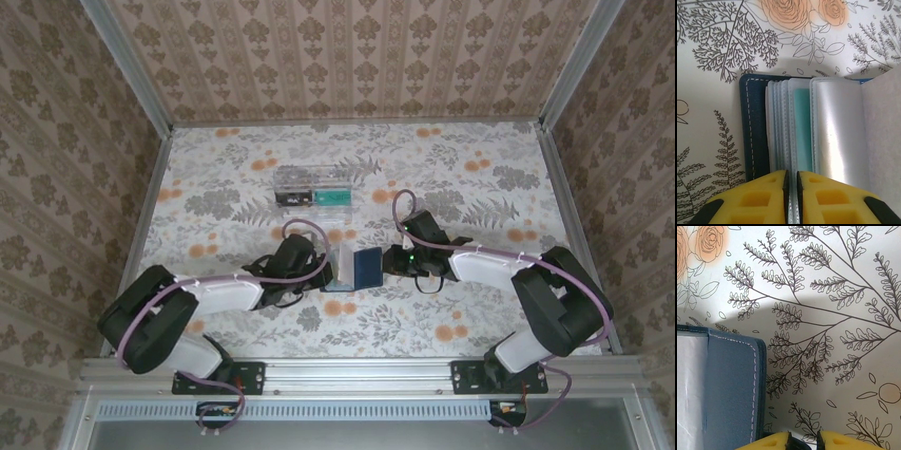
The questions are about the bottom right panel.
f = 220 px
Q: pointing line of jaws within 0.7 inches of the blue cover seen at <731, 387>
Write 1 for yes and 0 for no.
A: 0
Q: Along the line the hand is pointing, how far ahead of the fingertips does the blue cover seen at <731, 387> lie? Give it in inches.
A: 0.5
